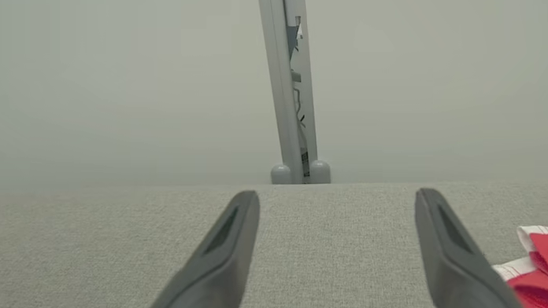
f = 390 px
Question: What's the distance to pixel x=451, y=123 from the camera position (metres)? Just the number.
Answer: 0.647

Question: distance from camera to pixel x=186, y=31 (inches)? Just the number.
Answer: 26.3

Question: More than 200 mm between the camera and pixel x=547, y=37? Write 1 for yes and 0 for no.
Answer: 1

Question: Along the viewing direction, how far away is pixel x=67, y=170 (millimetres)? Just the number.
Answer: 833

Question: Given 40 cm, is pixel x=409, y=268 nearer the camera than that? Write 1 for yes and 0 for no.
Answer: 1

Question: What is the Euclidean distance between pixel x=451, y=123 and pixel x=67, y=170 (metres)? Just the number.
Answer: 0.745

